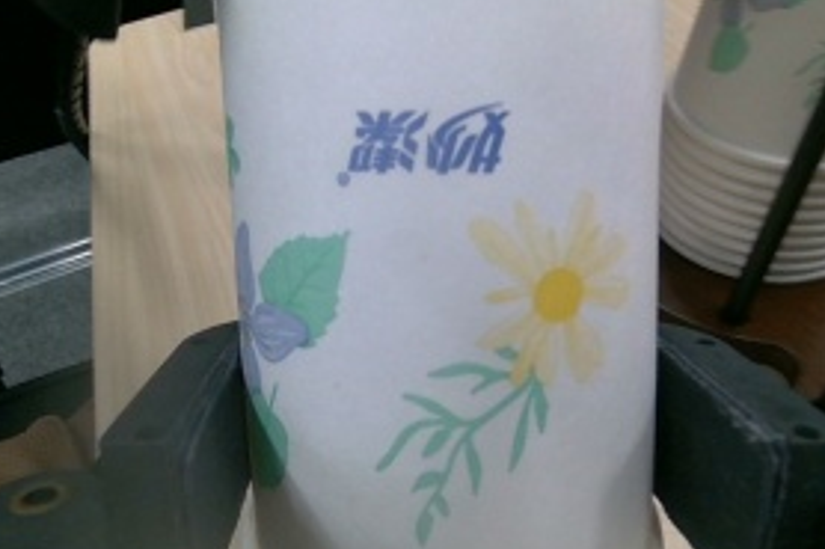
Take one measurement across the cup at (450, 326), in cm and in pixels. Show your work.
Real size ≈ 4.4 cm
Edges: (241, 326), (654, 326)
Size in pixels = 654 − 241 = 413 px
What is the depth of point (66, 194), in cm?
142.9
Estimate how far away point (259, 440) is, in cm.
7.3
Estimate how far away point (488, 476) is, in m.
0.06
